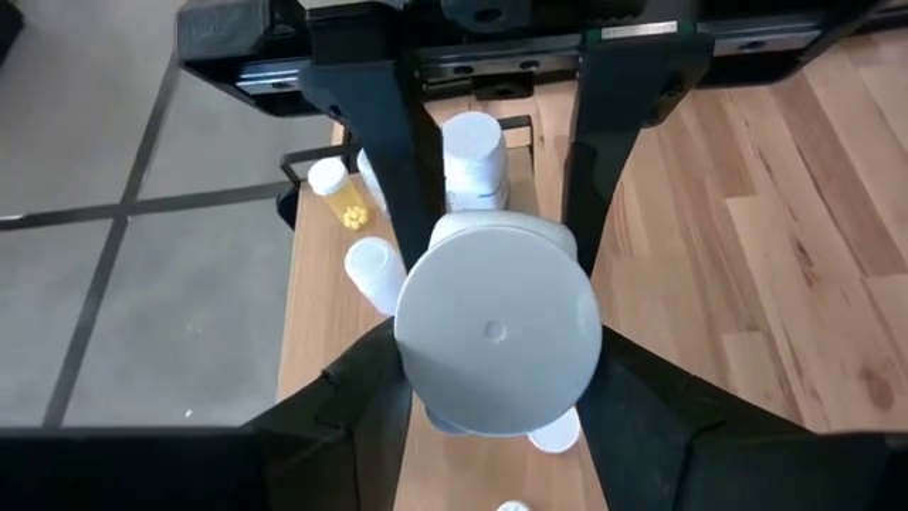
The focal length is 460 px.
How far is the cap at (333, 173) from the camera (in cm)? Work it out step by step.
Physical size ≈ 2.6 cm
Edges: (311, 184), (346, 167)
Size in pixels = √((346 - 311)² + (184 - 167)²) = 39 px
Distance = focal length × physical size / size in pixels = 460 × 2.6 / 39 = 30.7 cm
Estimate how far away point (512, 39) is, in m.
0.143
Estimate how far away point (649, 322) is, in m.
0.437
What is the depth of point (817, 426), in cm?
37.6
